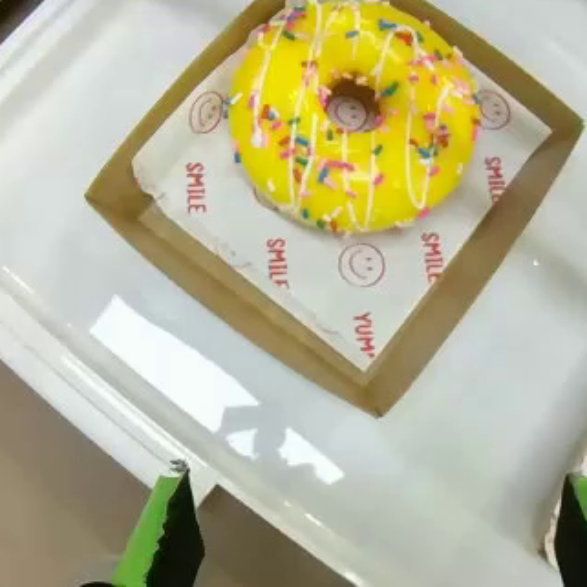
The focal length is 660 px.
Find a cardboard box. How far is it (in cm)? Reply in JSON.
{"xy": [116, 194], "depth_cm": 22.7}
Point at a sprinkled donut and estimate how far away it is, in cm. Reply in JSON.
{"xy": [355, 112], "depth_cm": 24.5}
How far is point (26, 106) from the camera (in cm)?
23.9
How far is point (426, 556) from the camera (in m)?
0.238
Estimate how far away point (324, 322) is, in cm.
24.8
